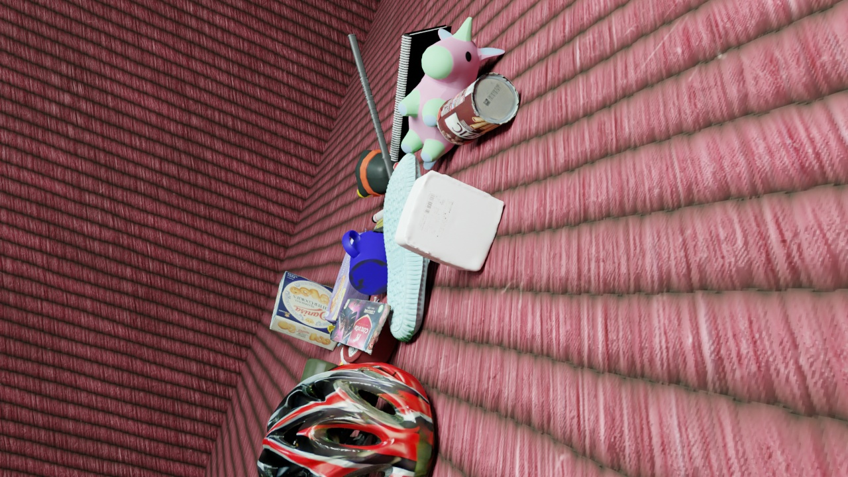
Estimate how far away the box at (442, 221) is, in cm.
76.4
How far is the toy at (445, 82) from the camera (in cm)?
97.4
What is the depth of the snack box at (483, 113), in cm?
84.7
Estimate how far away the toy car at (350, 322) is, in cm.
105.2
